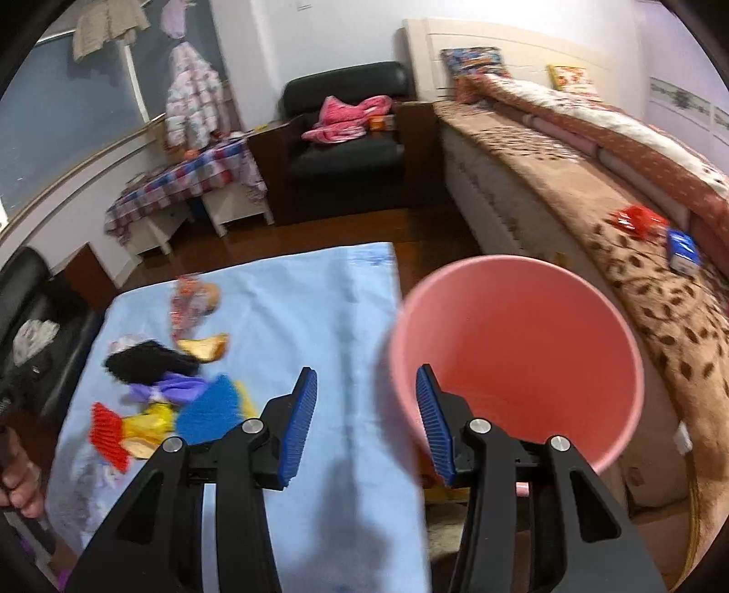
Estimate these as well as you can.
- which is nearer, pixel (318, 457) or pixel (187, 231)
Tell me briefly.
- Out of pixel (318, 457) and pixel (187, 231), closest to the camera is pixel (318, 457).
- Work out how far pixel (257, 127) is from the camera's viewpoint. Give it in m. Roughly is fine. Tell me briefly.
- Pixel (257, 127) is at a depth of 1.6 m.
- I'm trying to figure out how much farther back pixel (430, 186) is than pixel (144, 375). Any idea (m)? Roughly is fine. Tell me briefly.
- How much farther pixel (430, 186) is than pixel (144, 375) from the camera: 1.1 m.
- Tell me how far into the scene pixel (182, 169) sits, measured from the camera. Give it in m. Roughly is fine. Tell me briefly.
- The estimated depth of pixel (182, 169) from the camera is 1.2 m.
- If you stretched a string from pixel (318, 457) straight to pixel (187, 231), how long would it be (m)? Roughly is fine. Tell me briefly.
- The distance of pixel (318, 457) from pixel (187, 231) is about 2.2 m.
